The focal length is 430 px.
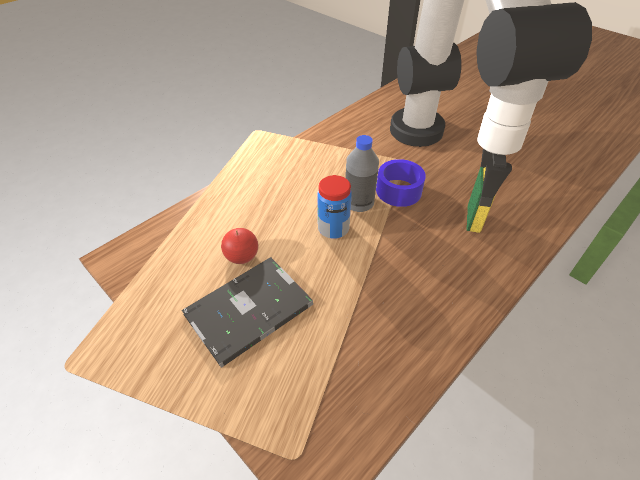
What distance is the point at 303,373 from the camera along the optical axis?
65.1cm

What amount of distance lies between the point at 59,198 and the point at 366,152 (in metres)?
1.916

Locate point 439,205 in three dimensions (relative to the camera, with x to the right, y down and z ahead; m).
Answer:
(0.252, -0.073, 0.902)

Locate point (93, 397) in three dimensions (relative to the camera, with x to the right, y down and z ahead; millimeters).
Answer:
(-768, 534, 1451)

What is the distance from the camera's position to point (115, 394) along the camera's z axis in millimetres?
1458

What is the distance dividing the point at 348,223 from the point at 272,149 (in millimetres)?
329

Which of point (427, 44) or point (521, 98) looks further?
point (427, 44)

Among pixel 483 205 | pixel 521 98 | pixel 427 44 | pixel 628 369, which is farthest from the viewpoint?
pixel 628 369

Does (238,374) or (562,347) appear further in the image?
(562,347)

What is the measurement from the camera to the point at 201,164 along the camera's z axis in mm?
2303

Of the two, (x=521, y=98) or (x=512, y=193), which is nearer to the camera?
(x=521, y=98)

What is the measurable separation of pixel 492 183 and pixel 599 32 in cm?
119.4

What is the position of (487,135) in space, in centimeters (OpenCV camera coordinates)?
(27.2, -17.0, 69.6)

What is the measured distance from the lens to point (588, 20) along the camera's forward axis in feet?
1.859

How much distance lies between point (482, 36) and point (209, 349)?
624 mm

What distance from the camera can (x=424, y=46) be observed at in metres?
0.890

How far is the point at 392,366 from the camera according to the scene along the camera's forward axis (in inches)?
25.99

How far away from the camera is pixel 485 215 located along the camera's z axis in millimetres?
799

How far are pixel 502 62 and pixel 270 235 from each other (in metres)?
0.492

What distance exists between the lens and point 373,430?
0.597 meters

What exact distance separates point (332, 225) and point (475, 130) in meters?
0.531

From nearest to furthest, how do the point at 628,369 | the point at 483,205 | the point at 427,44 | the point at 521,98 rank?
1. the point at 521,98
2. the point at 483,205
3. the point at 427,44
4. the point at 628,369

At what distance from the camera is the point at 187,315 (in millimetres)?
706
